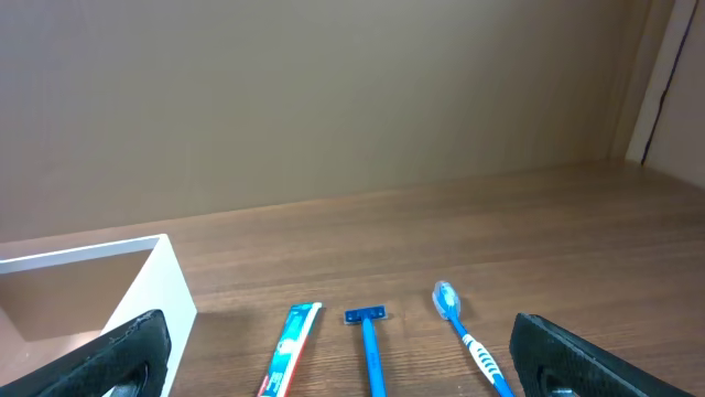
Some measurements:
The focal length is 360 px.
how far left-right is the blue toothbrush at 446,301 relative to the hand

9.2 centimetres to the right

Looking at the image, is the toothpaste tube situated on the gripper's left or right?

Left

Determine if the end effector, advanced 10 centimetres along its pointing direction, would still be short of the blue toothbrush at 446,301.

Yes

By how much should the gripper move forward to bring its tips level with the toothpaste tube?

Roughly 21.0 centimetres

Would the gripper have to move left or right to meet the blue razor at 364,314?

Right

Give the along-axis distance from the fingertip plane to the blue razor at 364,314.

Roughly 20.0 centimetres

